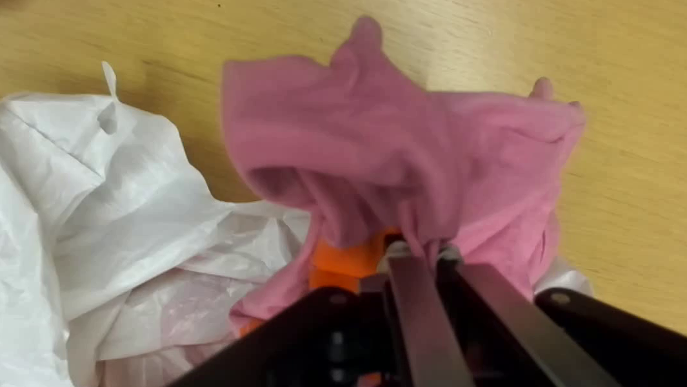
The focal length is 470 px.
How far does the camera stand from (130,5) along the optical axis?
0.280 meters

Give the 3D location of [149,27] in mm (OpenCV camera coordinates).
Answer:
(-117, -100, 284)

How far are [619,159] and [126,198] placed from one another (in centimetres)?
33.8

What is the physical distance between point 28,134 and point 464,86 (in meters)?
0.266

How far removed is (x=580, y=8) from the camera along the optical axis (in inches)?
12.54

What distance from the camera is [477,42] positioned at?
1.031 feet

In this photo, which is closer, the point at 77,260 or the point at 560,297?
the point at 560,297

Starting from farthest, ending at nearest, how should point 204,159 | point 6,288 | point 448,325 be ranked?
1. point 204,159
2. point 6,288
3. point 448,325

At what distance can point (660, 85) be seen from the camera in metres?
0.339

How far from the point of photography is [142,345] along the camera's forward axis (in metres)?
0.297

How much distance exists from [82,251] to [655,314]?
1.387ft

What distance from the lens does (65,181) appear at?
0.271m

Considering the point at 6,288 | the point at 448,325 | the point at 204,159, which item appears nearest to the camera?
the point at 448,325

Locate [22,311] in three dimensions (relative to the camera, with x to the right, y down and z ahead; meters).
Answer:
(-0.169, 0.062, 0.244)

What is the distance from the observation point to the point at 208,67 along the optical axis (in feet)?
0.964

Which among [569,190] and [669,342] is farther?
[569,190]

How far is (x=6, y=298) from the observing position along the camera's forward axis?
243 millimetres

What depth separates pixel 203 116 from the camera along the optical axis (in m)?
0.300

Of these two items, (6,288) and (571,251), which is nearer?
(6,288)

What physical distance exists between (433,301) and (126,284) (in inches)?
8.96

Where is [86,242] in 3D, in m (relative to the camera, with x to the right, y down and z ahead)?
(-0.156, 0.030, 0.282)

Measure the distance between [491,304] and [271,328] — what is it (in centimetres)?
5.4

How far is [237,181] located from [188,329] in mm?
103
